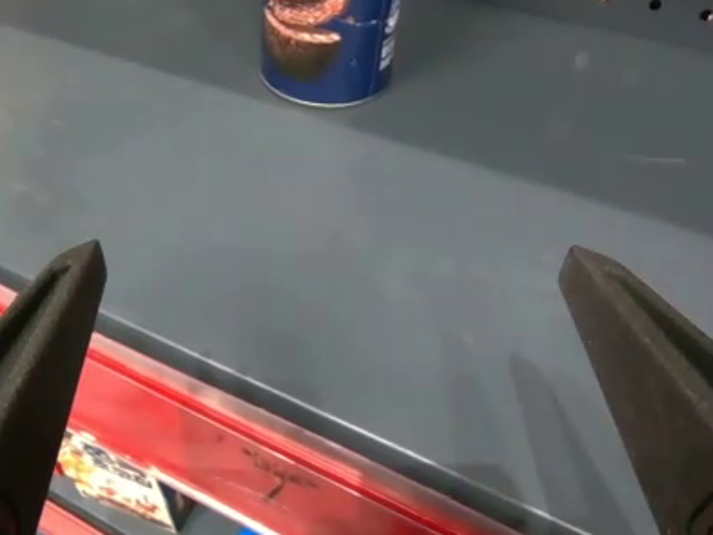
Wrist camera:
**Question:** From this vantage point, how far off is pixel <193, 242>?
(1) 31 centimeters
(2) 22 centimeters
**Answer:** 2

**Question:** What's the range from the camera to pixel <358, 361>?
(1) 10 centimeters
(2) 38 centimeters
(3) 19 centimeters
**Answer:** 3

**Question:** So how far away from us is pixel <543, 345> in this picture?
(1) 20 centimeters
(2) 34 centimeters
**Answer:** 1

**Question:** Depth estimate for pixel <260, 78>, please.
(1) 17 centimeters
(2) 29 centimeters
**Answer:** 2

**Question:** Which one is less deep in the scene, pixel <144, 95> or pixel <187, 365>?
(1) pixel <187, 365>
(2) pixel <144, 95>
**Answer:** 1

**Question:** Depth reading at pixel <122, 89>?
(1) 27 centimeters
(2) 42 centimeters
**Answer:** 1

